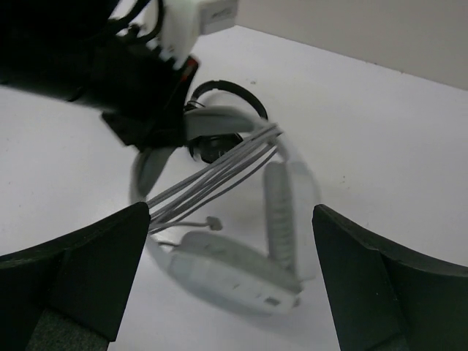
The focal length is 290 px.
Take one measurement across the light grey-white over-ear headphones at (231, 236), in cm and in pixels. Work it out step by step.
Physical span: about 18.8 cm
Edge pixels: (204, 299), (279, 130)
Span in pixels = sqrt((279 - 204)^2 + (299 - 130)^2) = 185 px
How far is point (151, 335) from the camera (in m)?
0.423
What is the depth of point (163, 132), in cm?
30.2
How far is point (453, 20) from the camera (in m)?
0.484
